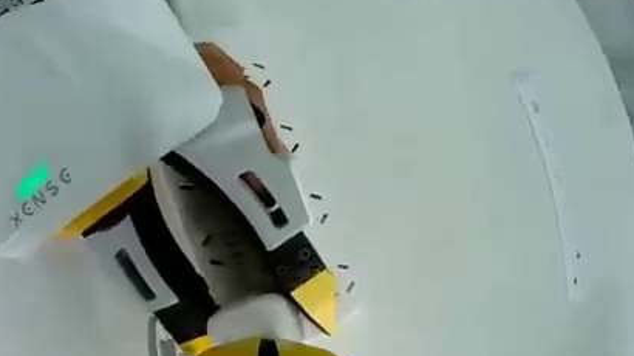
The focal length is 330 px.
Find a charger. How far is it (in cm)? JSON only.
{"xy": [242, 321], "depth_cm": 13.9}
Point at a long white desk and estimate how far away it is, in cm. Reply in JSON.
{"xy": [456, 186], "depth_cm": 24.4}
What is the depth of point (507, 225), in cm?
25.3
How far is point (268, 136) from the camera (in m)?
0.127
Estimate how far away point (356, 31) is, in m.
0.244
